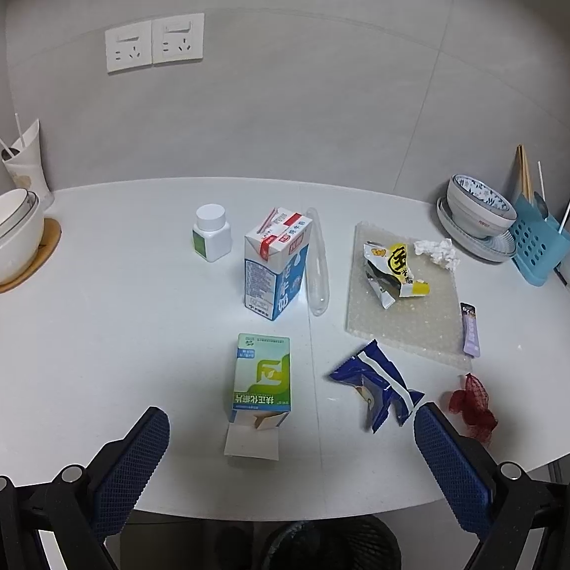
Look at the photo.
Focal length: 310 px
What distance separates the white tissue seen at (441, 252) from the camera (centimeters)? About 42.4 centimeters.
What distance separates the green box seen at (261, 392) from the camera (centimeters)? About 25.1 centimeters.
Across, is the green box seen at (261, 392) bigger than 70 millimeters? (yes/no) No.
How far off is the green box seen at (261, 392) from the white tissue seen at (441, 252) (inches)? Approximately 13.9 inches.
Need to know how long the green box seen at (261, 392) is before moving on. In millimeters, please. 85 millimeters or so.
